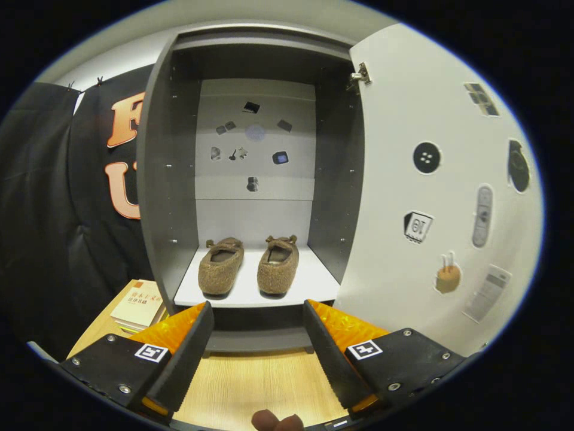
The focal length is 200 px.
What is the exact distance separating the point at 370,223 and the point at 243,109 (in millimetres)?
473

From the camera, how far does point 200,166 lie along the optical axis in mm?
488

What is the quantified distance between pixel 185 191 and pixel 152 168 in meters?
0.177

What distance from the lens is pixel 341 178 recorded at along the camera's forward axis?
1.308 ft

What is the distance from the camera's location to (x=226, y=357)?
407mm

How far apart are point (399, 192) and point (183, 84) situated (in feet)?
1.519

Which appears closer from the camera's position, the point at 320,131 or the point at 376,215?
the point at 376,215

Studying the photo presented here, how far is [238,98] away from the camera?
1.500ft

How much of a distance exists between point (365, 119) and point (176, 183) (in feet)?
1.242

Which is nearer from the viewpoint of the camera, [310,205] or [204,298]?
[204,298]

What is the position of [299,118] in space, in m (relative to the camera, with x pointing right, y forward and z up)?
(0.046, 0.510, 0.326)

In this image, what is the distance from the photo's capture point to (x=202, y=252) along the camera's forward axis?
0.499 metres

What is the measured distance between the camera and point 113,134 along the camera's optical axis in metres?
0.533

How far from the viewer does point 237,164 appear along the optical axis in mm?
511

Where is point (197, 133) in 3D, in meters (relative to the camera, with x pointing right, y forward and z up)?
(-0.239, 0.461, 0.266)

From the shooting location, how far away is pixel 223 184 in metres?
0.516

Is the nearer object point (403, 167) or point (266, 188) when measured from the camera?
point (403, 167)

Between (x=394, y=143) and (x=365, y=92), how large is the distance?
0.419 feet

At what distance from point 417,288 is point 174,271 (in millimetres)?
404

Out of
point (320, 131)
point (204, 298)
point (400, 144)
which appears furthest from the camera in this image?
point (320, 131)

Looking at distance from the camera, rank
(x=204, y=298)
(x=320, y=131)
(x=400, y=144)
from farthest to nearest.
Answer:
(x=320, y=131), (x=204, y=298), (x=400, y=144)

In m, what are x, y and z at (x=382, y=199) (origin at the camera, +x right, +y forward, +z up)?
(0.139, 0.258, 0.027)

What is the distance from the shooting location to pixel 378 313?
23.9cm
